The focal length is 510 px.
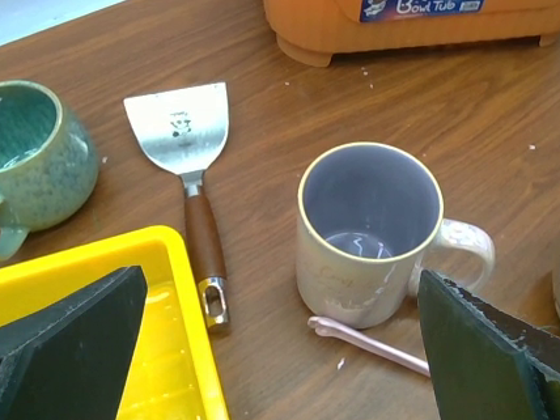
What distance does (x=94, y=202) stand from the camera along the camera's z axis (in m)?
0.44

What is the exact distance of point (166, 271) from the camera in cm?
37.7

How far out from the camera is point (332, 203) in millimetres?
362

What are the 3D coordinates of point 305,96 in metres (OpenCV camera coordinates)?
(0.026, -0.113, 0.504)

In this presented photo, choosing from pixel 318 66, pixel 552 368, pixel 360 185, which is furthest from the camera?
pixel 318 66

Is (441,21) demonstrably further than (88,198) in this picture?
Yes

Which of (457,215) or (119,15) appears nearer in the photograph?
(457,215)

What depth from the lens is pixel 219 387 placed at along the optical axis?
297 millimetres

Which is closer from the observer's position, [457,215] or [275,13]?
[457,215]

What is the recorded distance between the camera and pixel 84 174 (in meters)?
0.41

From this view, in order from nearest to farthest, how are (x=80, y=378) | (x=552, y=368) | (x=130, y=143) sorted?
(x=552, y=368) < (x=80, y=378) < (x=130, y=143)

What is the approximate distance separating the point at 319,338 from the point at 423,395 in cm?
8.2

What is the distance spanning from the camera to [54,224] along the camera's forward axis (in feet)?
1.36

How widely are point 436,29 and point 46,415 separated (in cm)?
49.0

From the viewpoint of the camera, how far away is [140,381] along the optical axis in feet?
1.18

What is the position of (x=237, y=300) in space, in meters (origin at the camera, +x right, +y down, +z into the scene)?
(-0.032, 0.068, 0.391)

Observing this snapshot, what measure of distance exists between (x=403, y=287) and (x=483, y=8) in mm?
305

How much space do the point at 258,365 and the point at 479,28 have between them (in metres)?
0.39

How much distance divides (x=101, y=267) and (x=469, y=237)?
24.3cm

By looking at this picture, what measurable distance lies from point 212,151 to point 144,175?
6.3 cm

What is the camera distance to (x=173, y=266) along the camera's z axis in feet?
1.11

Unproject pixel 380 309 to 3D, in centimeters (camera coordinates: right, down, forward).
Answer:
(6.8, 6.8, 34.6)

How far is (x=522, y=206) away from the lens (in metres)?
0.43
